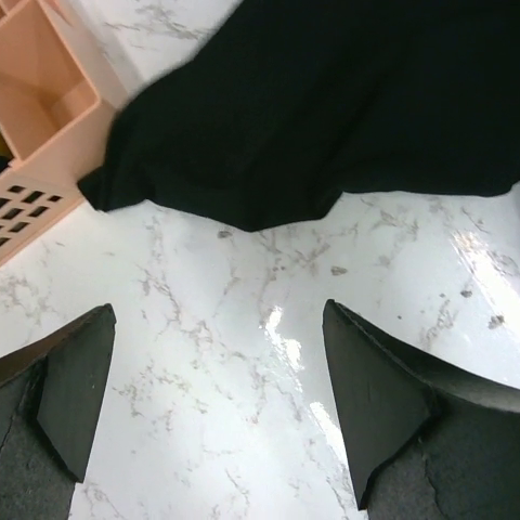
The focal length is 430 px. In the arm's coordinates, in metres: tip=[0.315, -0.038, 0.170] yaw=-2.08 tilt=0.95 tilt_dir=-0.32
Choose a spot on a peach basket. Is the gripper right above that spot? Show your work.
Peach basket: at (40, 73)
Going straight down, the gripper lands at: (276, 296)
Error right in the image ≈ -0.163 m
Error up in the image ≈ 0.162 m
Image right, in the arm's axes = (cos(yaw), sin(yaw)) = (cos(-2.08), sin(-2.08)) = (-0.487, -0.873)
Image up, in the arm's axes = (-sin(yaw), cos(yaw)) = (0.873, -0.487)
Move = error right × image right + error up × image up = -0.163 × (-0.487, -0.873) + 0.162 × (0.873, -0.487) = (0.221, 0.063) m
Goal = tip + move = (0.315, -0.038) + (0.221, 0.063) = (0.536, 0.025) m
Length of the move = √(0.221² + 0.063²) = 0.230 m
Lined up (within 0.02 m)? 0.230 ≥ 0.02, so no
